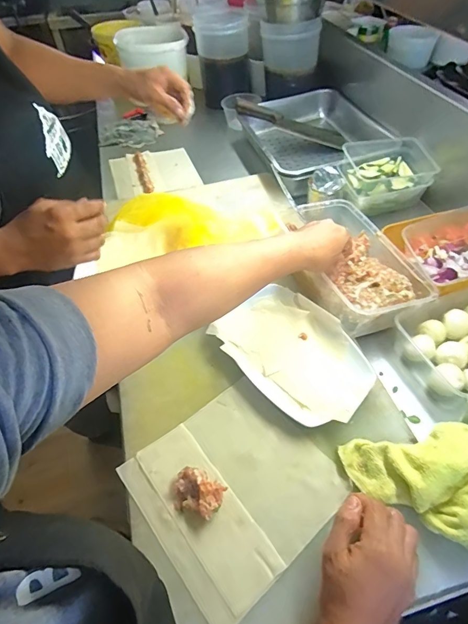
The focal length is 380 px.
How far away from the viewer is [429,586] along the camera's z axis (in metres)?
0.385

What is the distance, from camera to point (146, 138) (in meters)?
1.105

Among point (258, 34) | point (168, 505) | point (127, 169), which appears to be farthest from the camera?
point (258, 34)

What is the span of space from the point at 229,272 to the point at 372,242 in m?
0.365

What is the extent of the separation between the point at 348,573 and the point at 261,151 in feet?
3.473

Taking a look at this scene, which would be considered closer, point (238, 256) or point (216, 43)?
point (238, 256)

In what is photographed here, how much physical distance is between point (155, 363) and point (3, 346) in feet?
1.185

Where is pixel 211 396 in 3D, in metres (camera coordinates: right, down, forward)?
(-0.032, 0.121, 0.544)

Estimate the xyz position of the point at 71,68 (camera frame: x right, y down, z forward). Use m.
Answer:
(-0.300, -0.450, 0.703)

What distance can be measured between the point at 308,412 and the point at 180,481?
0.180 meters

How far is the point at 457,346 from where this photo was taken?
1.789ft

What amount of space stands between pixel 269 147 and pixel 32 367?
105.9 centimetres

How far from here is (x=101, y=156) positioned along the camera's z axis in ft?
3.477

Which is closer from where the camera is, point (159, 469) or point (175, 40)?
point (159, 469)

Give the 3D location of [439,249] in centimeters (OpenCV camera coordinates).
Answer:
(35.0, -10.6, 64.7)

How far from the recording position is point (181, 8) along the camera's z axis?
1.261 m

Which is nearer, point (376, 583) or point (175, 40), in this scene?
point (376, 583)

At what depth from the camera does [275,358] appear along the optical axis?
0.553 metres

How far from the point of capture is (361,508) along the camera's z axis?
382mm

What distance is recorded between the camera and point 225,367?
56.1cm

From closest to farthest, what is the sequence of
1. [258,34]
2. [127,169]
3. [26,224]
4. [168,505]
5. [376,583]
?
[376,583] → [168,505] → [26,224] → [127,169] → [258,34]

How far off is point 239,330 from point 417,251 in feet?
1.117

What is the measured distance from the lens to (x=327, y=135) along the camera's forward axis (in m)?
1.110
